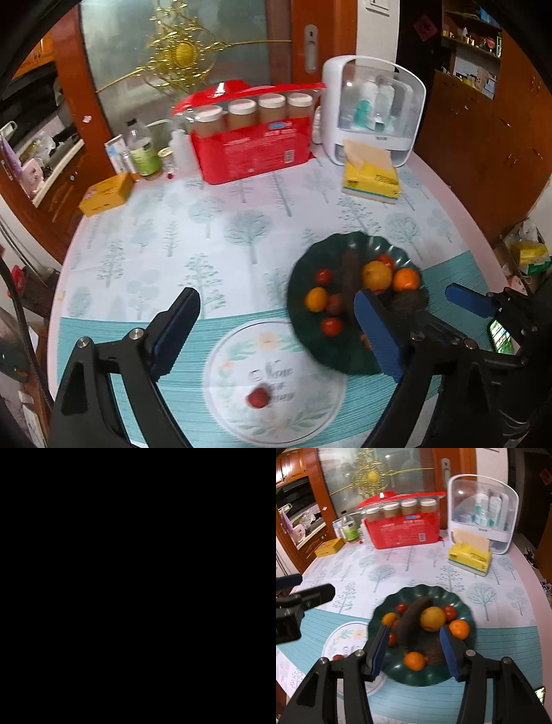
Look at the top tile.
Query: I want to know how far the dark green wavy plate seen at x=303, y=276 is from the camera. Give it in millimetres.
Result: 330 millimetres.
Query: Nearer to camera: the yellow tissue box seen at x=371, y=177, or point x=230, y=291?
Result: Point x=230, y=291, by the look of it.
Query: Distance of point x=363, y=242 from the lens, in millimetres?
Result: Point x=363, y=242 sits about 358 millimetres away.
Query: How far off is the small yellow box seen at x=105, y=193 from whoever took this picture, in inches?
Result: It's roughly 18.0 inches from the lens.
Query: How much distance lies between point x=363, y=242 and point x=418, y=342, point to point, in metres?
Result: approx 0.315 metres
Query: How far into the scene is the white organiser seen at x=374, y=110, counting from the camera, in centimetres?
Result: The camera is 45.9 centimetres from the white organiser seen at x=374, y=110.
